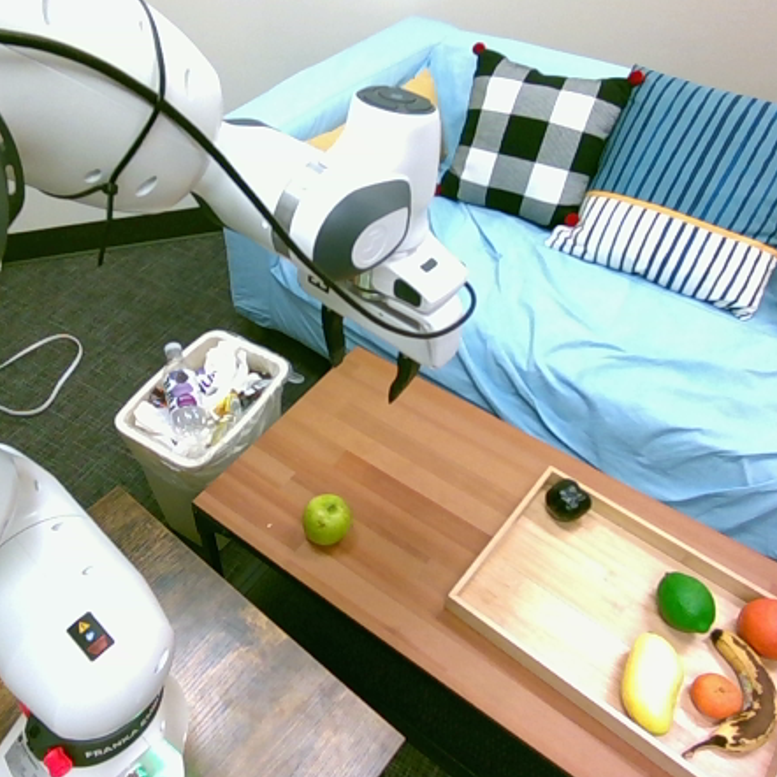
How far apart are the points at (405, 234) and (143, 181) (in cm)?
30.2
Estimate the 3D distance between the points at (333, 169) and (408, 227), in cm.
9.1
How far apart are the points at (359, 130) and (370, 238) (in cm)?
9.0
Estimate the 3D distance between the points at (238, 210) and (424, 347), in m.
0.241
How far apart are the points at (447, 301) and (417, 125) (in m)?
0.178
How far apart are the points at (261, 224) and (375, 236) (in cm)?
10.0
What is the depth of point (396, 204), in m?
0.576
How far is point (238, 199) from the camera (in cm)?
60.8
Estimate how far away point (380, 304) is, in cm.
73.5
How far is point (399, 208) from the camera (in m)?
0.583
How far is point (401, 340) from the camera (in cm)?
74.1
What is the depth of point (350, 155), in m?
0.573
